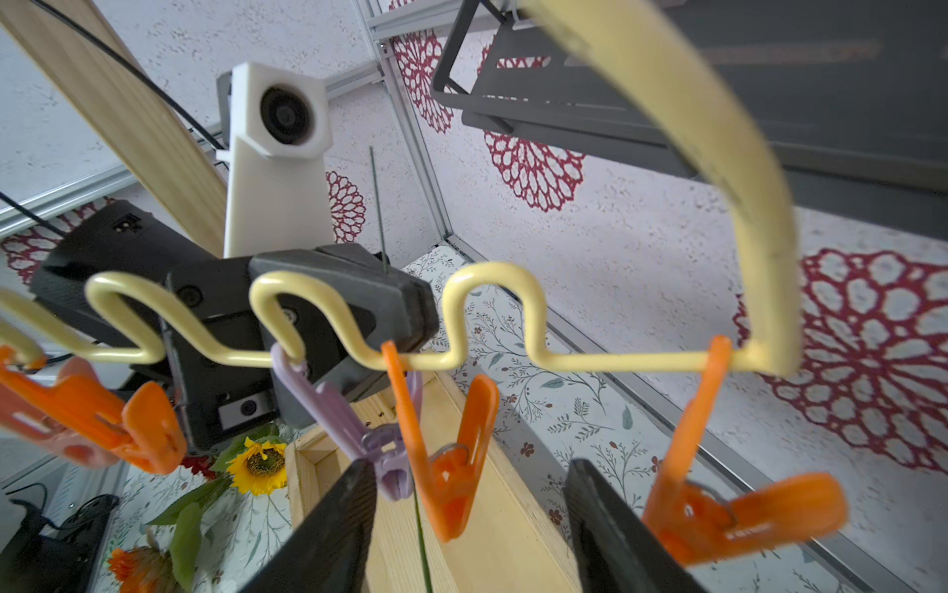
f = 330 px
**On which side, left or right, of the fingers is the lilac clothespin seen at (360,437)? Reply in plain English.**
Hmm, left.

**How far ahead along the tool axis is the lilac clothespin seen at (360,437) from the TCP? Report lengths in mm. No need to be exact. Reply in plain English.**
Still 20 millimetres.

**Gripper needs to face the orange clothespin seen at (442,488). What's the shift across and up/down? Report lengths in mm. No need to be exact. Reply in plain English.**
Correction is 9 millimetres to the left and 7 millimetres down.

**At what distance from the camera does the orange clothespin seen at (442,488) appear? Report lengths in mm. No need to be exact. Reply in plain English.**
The orange clothespin seen at (442,488) sits about 100 millimetres away.

